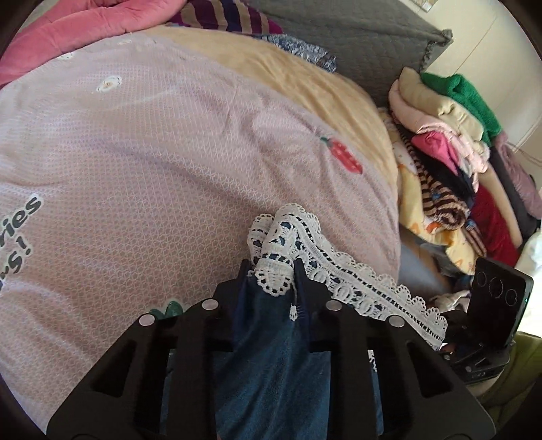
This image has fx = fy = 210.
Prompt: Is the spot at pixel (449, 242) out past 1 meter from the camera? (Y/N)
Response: N.

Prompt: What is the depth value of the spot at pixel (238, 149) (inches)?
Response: ~7.0 inches.

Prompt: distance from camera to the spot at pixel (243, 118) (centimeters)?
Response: ~20.1 centimeters.

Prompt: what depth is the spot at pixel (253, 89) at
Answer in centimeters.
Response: ~25.3 centimeters.

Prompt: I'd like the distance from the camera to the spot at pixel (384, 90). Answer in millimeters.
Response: ~742 millimeters.

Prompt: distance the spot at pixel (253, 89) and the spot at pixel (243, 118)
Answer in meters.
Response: ~0.092 meters.

